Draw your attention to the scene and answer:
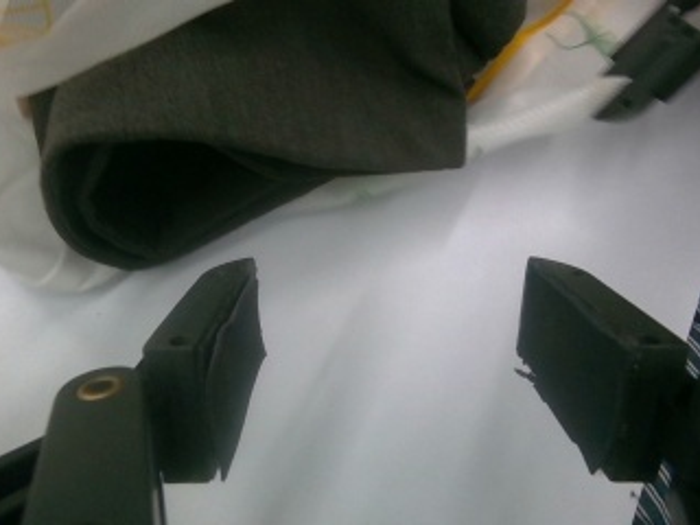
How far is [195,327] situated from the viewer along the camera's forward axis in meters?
0.074

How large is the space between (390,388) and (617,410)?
103mm

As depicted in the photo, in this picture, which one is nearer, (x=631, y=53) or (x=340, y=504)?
(x=340, y=504)

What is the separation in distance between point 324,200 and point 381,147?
0.045m

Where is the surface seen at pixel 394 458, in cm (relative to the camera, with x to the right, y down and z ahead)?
(1.5, 6.5, 15.9)

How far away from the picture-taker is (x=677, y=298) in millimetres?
194

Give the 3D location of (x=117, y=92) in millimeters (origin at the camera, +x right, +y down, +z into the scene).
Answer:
(-60, -43, 120)

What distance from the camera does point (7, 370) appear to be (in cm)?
15.7

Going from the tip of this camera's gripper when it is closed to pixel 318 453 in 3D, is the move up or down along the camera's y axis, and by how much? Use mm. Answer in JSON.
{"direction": "down", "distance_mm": 56}

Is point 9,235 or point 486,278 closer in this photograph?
point 9,235

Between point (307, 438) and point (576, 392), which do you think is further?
point (307, 438)

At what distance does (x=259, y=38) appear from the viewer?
13.4cm

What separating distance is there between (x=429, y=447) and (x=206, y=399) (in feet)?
0.367

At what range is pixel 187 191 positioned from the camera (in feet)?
0.578

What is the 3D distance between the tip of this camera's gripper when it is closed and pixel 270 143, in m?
0.057

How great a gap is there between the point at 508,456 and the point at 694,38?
0.158 m

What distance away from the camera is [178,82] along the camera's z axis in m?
0.124

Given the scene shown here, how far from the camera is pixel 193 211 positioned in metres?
0.175

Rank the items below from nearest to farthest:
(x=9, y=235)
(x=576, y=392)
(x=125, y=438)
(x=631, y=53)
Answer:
(x=125, y=438)
(x=576, y=392)
(x=9, y=235)
(x=631, y=53)

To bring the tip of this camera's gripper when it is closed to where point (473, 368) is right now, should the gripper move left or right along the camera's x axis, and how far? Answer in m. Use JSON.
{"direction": "right", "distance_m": 0.037}

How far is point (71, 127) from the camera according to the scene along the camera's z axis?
11.8cm

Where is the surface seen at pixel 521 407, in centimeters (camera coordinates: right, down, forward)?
(6.1, 5.2, 17.0)

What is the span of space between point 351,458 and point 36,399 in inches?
4.18

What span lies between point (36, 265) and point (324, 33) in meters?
0.122

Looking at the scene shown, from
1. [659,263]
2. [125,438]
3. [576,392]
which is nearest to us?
[125,438]

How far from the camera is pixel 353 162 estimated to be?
15.2cm

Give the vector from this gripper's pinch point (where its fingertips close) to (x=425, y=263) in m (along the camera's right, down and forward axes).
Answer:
(0.022, -0.007, 0.075)
